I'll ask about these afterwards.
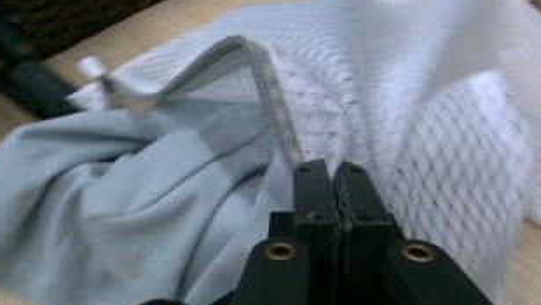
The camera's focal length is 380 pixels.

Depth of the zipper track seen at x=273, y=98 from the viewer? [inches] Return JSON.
{"answer_in": 5.6}
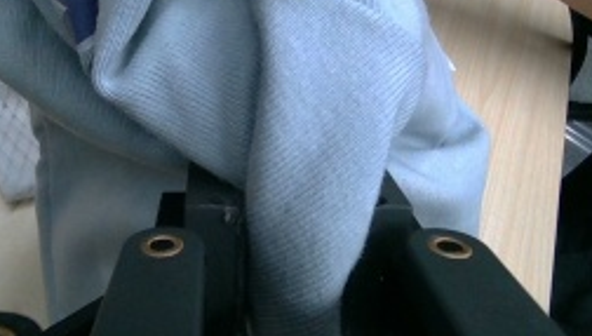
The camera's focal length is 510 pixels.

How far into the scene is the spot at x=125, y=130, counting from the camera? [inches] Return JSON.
{"answer_in": 3.7}
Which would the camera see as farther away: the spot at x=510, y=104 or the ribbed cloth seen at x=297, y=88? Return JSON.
{"answer": "spot at x=510, y=104"}
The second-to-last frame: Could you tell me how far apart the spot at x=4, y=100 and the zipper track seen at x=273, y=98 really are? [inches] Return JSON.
{"answer_in": 11.5}
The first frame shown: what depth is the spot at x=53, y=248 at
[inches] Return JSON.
{"answer_in": 7.4}
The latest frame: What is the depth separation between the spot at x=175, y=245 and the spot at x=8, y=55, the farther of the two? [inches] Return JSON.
{"answer_in": 0.9}
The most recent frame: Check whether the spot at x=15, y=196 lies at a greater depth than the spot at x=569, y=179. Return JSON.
{"answer": false}
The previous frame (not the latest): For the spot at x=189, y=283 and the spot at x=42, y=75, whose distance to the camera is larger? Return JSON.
{"answer": "spot at x=42, y=75"}
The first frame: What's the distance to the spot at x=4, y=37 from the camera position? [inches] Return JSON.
{"answer_in": 8.4}
